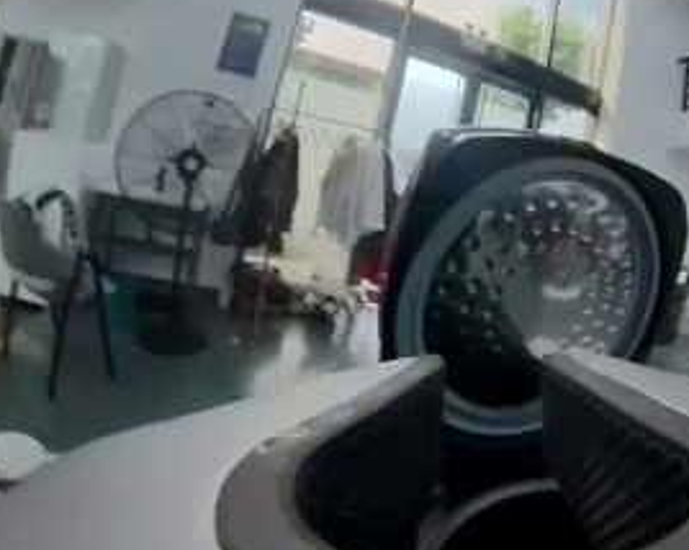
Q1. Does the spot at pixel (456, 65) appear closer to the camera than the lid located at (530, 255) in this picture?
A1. no

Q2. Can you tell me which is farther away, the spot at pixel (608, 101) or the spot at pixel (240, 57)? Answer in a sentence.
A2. For the spot at pixel (608, 101) versus the spot at pixel (240, 57), the deeper object is the spot at pixel (608, 101).

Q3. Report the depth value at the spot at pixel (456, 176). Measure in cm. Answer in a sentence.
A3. The picture puts the spot at pixel (456, 176) at a depth of 22 centimetres.

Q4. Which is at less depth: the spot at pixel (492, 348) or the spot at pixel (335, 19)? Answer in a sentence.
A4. The spot at pixel (492, 348) and the spot at pixel (335, 19) differ in depth, and the closer of them is the spot at pixel (492, 348).

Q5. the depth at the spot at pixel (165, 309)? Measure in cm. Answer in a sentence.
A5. The spot at pixel (165, 309) sits 258 centimetres from the camera.

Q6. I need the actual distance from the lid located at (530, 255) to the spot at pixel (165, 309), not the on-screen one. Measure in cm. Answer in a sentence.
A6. The distance of the lid located at (530, 255) from the spot at pixel (165, 309) is about 265 centimetres.

